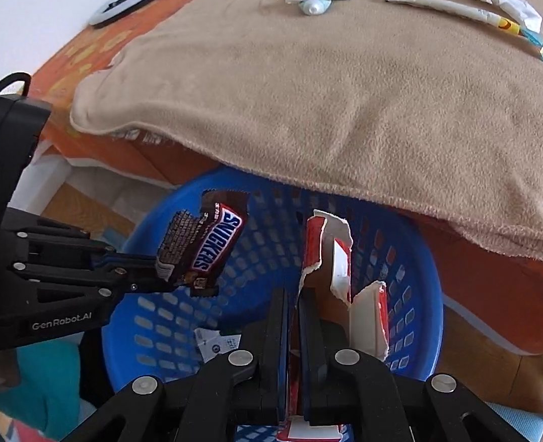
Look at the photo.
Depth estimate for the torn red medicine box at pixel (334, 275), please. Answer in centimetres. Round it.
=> approx. 11 cm
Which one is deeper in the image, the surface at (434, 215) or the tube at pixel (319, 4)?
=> the tube at pixel (319, 4)
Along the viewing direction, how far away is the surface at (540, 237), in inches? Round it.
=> approx. 4 in
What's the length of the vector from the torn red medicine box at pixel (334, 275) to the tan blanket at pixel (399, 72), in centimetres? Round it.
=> approx. 17 cm
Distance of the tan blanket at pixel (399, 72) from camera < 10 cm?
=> nope
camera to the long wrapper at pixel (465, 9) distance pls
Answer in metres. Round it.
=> approx. 0.21 m
